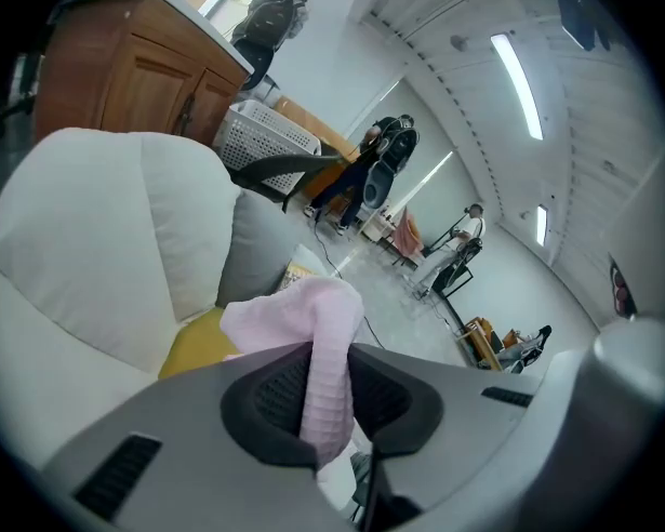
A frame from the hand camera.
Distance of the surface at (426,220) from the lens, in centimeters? That's 350.9 cm.
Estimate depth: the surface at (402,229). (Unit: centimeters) Estimated at 274.9 cm.
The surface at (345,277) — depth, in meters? Around 1.447 m.
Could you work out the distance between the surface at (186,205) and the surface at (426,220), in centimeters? 423.9 cm
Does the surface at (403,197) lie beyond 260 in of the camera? no
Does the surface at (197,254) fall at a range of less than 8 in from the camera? no
